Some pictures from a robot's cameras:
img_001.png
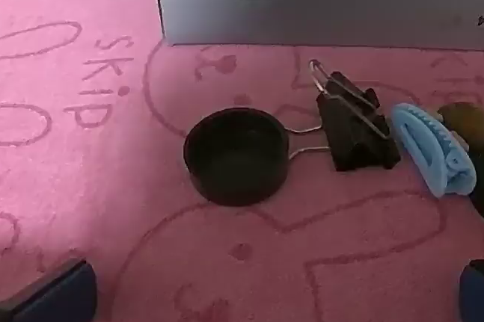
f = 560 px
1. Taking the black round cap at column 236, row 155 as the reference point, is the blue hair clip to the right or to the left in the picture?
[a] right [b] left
[a]
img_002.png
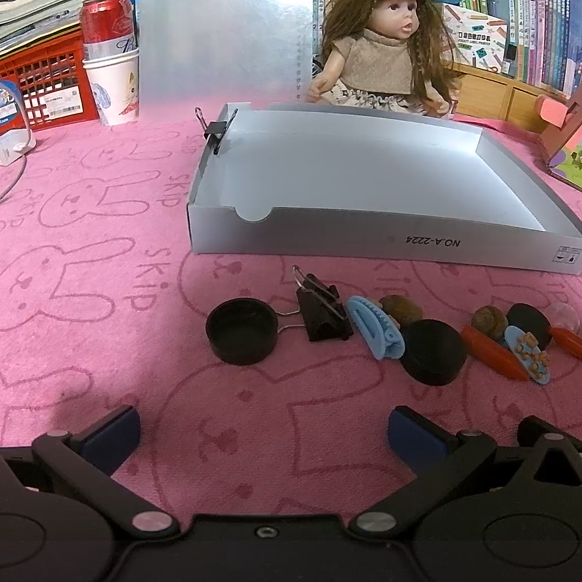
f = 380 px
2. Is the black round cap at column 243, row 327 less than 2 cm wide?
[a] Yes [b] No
[b]
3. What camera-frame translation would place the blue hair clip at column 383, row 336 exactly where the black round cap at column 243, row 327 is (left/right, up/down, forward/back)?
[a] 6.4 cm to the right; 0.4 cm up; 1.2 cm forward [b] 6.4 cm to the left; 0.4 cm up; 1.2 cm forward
[b]
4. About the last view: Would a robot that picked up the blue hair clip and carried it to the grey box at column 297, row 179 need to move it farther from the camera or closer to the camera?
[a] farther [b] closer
[a]
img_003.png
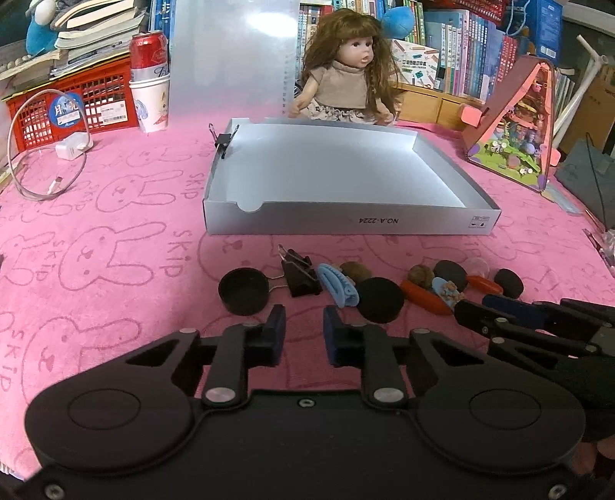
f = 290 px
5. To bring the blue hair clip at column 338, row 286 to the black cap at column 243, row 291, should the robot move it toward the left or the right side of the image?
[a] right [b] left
[b]
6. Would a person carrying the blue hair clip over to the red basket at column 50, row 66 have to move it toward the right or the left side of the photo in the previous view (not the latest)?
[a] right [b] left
[b]
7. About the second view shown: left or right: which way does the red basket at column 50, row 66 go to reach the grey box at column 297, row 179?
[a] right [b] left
[a]
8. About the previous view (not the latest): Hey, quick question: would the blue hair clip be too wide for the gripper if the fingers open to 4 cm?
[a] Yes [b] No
[b]
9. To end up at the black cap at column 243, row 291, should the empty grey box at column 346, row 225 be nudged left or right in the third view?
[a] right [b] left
[b]
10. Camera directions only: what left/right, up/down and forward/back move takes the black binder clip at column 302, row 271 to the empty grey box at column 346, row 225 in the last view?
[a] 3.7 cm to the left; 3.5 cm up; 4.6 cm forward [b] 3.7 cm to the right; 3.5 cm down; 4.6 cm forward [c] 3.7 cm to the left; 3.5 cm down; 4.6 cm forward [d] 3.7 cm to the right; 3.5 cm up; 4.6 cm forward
[d]
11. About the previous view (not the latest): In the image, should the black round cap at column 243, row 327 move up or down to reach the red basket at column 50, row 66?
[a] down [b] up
[b]
